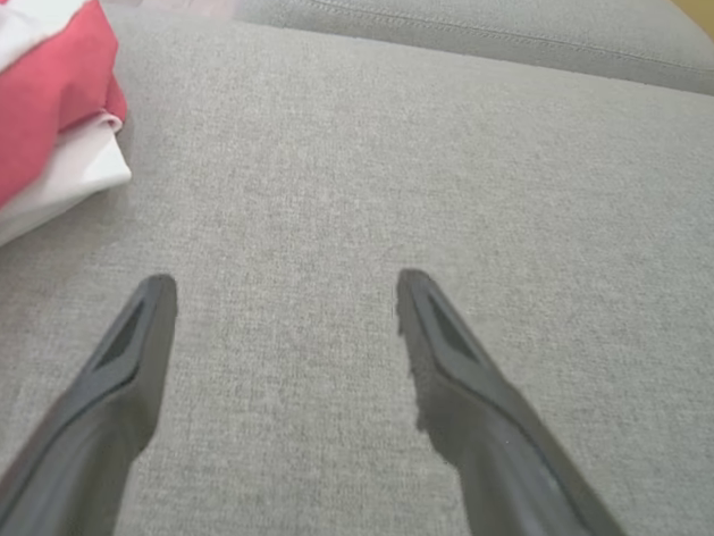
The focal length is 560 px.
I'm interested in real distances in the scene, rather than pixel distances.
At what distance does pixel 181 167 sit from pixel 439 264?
0.118 m

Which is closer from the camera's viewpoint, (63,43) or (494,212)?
(63,43)

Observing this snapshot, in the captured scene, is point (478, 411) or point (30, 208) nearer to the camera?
point (478, 411)

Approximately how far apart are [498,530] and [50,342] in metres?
0.152

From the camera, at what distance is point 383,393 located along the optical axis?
0.604ft

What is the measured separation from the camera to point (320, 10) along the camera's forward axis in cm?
54.4

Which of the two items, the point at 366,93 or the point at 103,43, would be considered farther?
the point at 366,93

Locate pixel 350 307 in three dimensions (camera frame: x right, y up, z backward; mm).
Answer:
(-3, -14, -204)

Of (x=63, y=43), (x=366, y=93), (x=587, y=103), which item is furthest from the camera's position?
(x=587, y=103)

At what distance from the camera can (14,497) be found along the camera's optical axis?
2.32 inches

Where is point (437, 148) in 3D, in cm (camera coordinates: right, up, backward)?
(4.0, 6.1, -28.8)

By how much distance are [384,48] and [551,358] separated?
26.9cm

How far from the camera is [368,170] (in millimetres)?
261

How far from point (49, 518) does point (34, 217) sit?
0.158m

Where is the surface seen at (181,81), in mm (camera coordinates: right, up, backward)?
(-96, 103, -291)

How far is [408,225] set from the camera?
24.0cm

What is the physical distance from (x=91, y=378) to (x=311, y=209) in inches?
6.49

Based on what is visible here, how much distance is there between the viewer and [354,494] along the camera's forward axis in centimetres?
16.2

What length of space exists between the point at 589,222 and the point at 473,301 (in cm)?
8.7

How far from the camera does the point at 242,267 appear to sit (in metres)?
0.205

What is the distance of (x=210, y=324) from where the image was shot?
0.611ft

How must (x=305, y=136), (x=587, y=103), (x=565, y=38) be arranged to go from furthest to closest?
(x=565, y=38), (x=587, y=103), (x=305, y=136)

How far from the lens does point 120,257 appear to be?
196 millimetres
